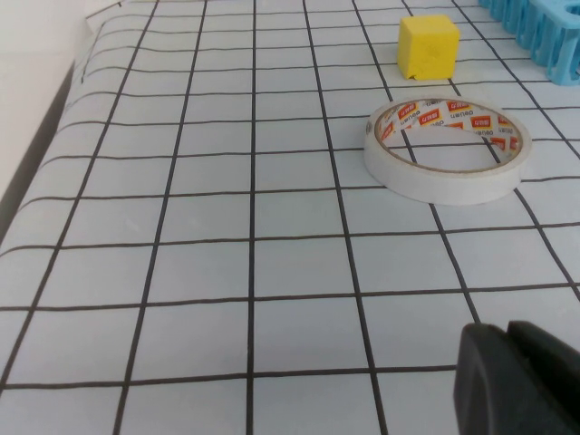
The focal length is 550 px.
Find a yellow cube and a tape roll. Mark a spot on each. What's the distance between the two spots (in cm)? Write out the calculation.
Yellow cube: pixel (428, 36), depth ≈ 41.2 cm
Tape roll: pixel (423, 183), depth ≈ 30.7 cm
Gap in the image plane ≈ 12.0 cm
Depth gap = 41.2 − 30.7 = 10.5 cm
Total distance = √(gap in the image plane² + depth gap²) = √(12.0² + 10.5²) = 15.9 cm
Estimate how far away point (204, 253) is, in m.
0.283
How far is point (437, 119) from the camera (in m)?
0.377
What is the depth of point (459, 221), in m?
0.300
